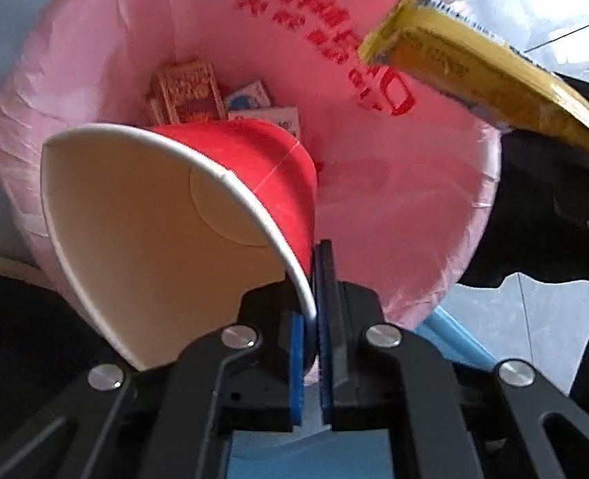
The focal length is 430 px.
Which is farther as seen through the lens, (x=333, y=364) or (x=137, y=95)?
(x=137, y=95)

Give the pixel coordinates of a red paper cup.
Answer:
(240,163)

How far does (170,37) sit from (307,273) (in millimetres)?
261

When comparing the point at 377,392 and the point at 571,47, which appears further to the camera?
the point at 571,47

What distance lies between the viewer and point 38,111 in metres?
0.16

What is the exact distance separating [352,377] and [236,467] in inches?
10.94

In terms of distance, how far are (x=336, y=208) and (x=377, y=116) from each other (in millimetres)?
82

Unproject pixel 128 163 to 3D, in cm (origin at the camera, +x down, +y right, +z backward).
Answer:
(-2.1, -5.0, -12.0)

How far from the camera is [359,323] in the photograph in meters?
0.09

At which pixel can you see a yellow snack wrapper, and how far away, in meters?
(489, 79), 0.100 meters

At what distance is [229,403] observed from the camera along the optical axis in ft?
0.24

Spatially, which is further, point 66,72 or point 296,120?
point 296,120

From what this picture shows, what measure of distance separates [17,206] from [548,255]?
0.33 meters

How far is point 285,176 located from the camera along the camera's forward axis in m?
0.12

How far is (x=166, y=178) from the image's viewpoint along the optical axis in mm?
139

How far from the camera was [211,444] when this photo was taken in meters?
0.06

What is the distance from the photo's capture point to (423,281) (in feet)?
0.78

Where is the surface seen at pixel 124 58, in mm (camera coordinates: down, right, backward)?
(-117, -117, -252)

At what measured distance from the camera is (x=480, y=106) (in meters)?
0.11
